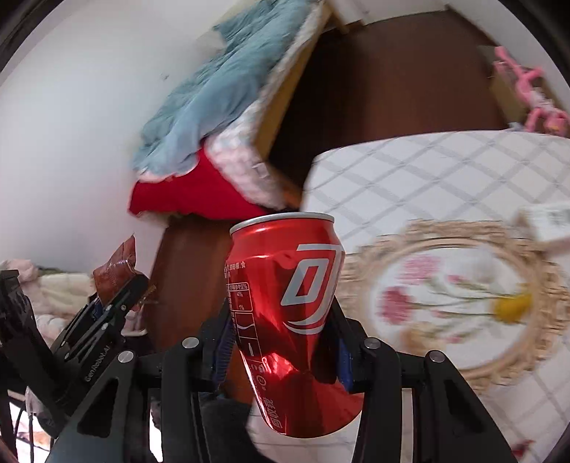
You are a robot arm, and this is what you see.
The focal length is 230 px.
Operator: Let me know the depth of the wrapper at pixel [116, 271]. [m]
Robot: Around 0.176 m.
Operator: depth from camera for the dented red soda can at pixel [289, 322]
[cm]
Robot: Roughly 8.4 cm from the viewpoint.
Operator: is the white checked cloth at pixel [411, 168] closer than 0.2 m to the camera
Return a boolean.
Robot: false
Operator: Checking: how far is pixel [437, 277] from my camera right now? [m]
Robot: Depth: 0.215 m.
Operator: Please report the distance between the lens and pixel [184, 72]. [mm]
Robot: It's about 1818 mm away.
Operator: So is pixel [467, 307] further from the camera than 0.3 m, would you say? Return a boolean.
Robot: false
